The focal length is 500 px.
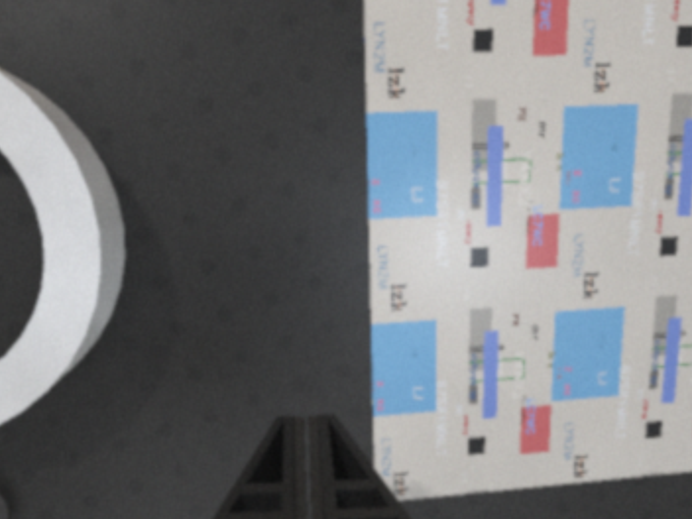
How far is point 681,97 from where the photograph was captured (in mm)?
170

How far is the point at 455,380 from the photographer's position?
167 mm

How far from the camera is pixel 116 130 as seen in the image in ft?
0.455

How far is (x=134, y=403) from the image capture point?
0.484 feet

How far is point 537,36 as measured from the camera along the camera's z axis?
15.9cm

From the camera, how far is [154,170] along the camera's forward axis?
5.58 inches

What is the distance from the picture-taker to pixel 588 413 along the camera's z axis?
0.583 feet

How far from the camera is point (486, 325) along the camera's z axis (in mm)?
167
